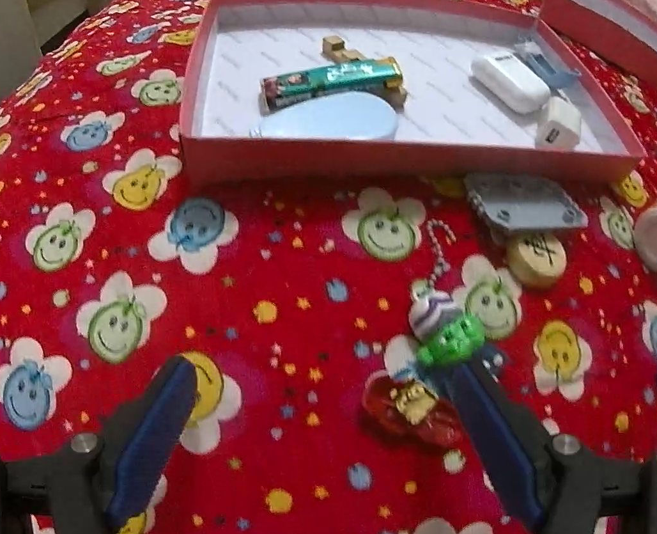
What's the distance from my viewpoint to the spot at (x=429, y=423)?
The depth is 5.1 inches.

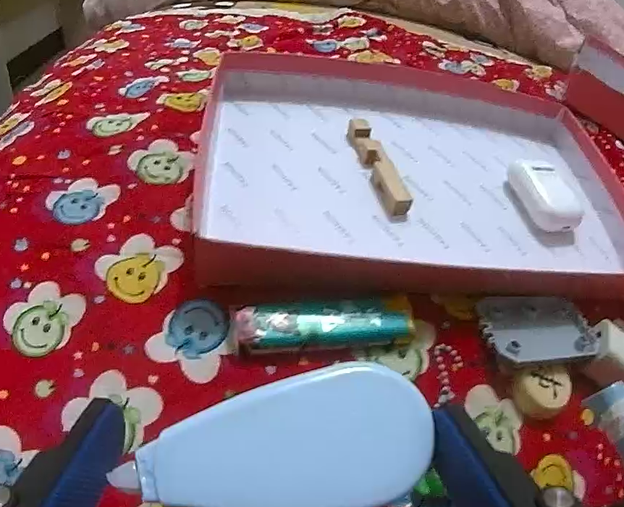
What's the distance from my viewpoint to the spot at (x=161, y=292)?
The depth is 7.6 inches.

